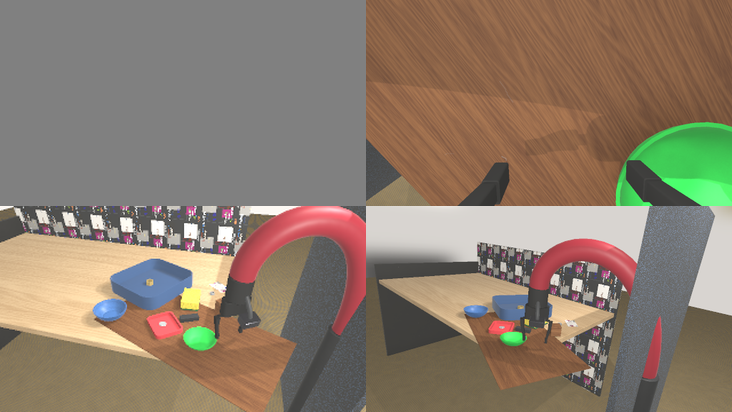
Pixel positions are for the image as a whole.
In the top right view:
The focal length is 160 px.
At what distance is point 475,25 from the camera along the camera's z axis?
11.8cm

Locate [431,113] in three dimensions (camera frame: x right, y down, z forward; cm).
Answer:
(-9.7, 0.8, 13.2)

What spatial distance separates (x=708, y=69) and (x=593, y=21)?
97mm

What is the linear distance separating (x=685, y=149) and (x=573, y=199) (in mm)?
104

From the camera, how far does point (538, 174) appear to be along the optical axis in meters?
0.142

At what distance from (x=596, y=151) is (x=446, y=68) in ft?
0.457

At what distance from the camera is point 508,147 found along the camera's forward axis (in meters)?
0.137

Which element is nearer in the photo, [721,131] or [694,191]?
[721,131]

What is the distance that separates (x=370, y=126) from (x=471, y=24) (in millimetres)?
122

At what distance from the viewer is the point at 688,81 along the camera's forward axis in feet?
0.411

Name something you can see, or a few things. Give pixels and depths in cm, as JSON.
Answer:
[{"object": "bowl", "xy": [686, 163], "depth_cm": 13.5}]

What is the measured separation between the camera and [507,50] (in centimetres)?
12.1

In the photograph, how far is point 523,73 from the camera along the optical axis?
0.125m

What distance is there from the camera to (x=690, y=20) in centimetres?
11.6

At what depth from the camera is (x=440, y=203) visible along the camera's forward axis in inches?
5.87

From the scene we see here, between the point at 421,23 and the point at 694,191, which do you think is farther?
the point at 694,191

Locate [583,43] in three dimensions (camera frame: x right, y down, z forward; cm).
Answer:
(2.6, -4.4, 12.0)
